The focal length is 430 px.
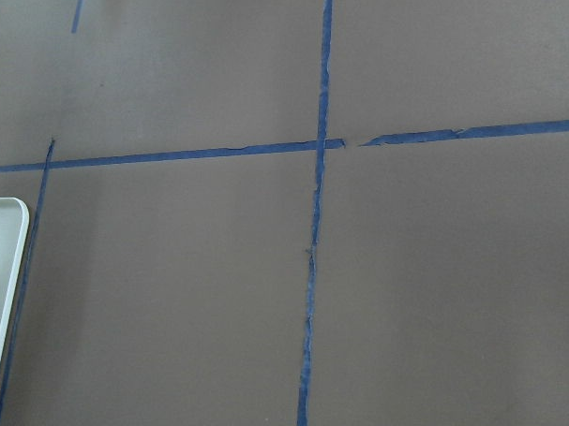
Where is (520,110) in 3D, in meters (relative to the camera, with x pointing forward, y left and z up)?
(0.368, -0.202, 0.087)

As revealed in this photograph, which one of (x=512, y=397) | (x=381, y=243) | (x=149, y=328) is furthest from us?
(x=149, y=328)

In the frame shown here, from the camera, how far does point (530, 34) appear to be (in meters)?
0.38

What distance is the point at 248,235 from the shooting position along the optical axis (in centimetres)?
44.2

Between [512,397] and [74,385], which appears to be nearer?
[512,397]

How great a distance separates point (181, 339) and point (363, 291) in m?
0.20

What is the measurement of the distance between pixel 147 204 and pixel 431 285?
31.9 centimetres

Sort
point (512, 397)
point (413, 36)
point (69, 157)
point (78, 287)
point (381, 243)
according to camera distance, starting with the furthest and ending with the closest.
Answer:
1. point (69, 157)
2. point (78, 287)
3. point (413, 36)
4. point (381, 243)
5. point (512, 397)

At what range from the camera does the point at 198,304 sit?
448 mm

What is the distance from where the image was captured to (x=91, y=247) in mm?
518

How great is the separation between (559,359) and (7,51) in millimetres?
802

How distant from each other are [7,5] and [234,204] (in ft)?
1.84

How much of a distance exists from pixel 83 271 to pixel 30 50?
0.36 meters

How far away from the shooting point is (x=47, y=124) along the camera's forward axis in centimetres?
59.2

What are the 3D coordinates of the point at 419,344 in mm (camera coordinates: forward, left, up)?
(362, -113, -109)

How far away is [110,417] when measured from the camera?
0.46 m

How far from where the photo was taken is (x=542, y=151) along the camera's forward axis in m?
0.35

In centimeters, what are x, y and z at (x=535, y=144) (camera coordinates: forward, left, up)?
(35.8, -20.9, 5.7)

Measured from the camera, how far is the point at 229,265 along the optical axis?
1.456 ft

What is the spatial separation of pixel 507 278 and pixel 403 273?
0.08 meters

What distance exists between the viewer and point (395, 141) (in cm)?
40.4

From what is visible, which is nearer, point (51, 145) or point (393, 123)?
point (393, 123)
